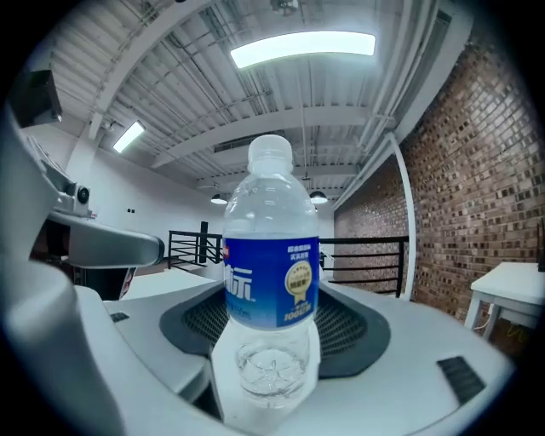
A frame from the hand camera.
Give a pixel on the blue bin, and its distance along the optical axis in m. This image doesn't seem to have a blue bin in it.
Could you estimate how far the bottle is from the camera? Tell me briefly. Roughly 0.07 meters from the viewpoint.
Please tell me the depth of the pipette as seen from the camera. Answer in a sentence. The camera can't see the pipette from here.
